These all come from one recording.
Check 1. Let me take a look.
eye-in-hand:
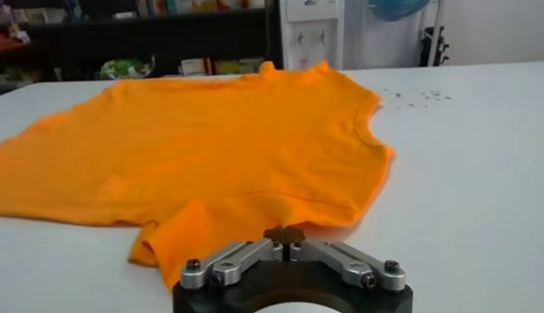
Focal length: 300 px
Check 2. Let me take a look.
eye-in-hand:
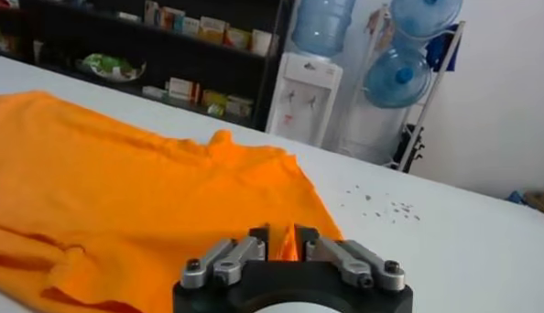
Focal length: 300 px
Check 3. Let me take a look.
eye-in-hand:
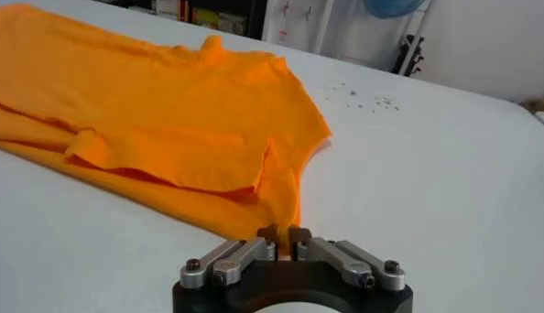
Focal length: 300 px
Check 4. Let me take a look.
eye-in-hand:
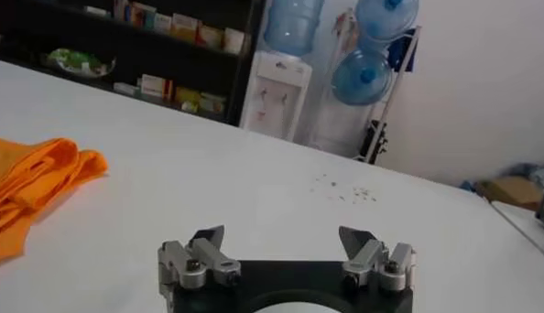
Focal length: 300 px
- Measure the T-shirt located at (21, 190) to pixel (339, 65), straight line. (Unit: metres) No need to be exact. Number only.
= 1.48
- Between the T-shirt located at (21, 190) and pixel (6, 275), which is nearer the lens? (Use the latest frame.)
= pixel (6, 275)
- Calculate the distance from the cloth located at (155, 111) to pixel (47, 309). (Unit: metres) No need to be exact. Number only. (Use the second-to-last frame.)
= 0.22
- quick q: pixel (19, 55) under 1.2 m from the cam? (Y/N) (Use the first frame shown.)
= N
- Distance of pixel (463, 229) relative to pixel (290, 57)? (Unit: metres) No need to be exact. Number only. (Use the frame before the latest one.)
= 0.41
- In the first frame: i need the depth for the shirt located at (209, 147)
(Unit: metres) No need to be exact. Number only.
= 0.38
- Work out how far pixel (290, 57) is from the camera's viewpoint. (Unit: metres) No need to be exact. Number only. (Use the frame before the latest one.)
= 0.56
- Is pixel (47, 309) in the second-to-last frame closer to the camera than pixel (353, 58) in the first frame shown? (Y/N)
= Y
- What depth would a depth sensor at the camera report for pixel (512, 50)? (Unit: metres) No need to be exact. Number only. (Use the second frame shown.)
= 1.59
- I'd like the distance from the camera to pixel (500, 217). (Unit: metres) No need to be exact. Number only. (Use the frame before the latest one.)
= 0.29
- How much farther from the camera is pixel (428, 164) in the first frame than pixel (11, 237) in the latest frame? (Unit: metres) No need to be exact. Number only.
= 0.07
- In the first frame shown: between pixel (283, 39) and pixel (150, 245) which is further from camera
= pixel (283, 39)
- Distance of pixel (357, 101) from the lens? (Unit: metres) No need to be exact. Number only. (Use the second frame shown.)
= 1.80
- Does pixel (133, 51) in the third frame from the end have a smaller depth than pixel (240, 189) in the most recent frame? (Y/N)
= N
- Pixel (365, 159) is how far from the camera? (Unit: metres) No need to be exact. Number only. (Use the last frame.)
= 1.68
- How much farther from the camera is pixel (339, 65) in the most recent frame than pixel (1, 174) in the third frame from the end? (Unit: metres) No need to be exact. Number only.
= 1.25
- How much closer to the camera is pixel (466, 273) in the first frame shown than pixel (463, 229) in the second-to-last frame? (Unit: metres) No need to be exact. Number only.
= 0.07
